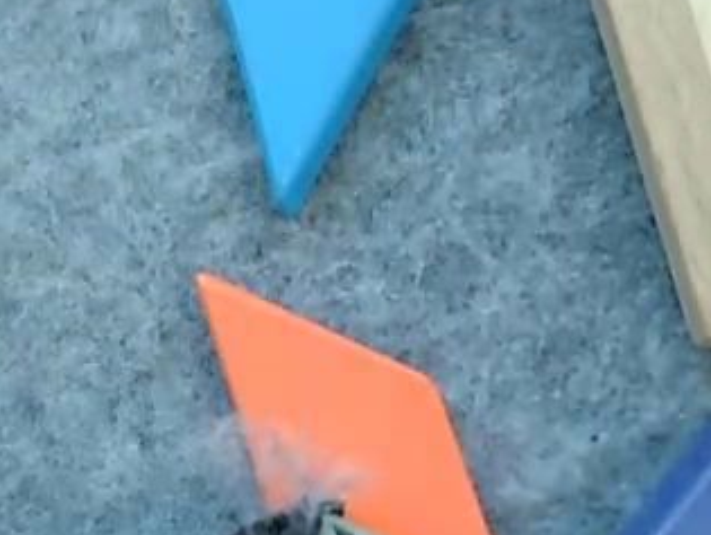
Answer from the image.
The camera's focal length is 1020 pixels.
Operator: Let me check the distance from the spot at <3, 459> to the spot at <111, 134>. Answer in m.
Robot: 0.049 m
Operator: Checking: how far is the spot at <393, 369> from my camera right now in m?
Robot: 0.127 m
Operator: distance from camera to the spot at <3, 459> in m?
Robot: 0.142 m
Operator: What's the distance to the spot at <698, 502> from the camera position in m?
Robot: 0.118 m
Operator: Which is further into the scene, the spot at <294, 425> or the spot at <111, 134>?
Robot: the spot at <111, 134>
